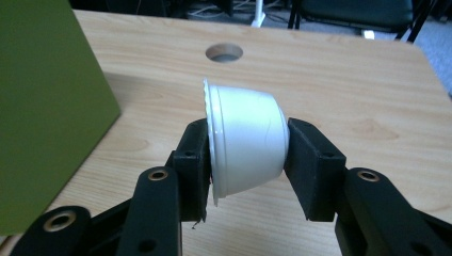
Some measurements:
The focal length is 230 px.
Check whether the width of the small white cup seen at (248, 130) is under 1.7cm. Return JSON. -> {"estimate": false}
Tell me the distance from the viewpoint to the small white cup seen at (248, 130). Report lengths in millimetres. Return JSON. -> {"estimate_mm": 87}
